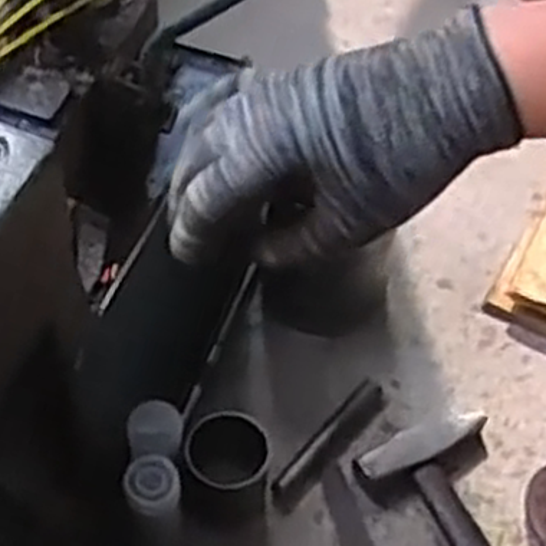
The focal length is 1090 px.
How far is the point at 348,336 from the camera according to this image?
1.040 meters

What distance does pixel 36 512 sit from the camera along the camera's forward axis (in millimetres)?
856

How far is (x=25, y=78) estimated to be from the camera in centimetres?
74.8

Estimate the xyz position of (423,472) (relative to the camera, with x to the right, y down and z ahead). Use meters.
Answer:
(0.126, 0.169, 0.935)

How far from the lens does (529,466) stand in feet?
3.201

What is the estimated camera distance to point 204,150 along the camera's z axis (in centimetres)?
51.1

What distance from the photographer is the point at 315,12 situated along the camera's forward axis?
1.325 meters

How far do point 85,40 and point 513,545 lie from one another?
537 millimetres

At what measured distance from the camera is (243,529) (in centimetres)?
91.5

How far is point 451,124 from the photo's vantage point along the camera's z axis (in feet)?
1.540

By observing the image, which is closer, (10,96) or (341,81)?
(341,81)

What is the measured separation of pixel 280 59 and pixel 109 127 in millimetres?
502

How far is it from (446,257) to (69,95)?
0.494m

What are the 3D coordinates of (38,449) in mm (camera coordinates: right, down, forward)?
(-189, 142, 859)

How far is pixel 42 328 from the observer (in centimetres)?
83.9

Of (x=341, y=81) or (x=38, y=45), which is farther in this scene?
(x=38, y=45)

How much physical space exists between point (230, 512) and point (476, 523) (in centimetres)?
20.5

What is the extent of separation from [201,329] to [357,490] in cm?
20.3

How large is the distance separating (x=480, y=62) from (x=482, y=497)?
57.3cm

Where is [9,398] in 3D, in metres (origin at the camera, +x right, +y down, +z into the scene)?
(-0.208, 0.099, 0.844)
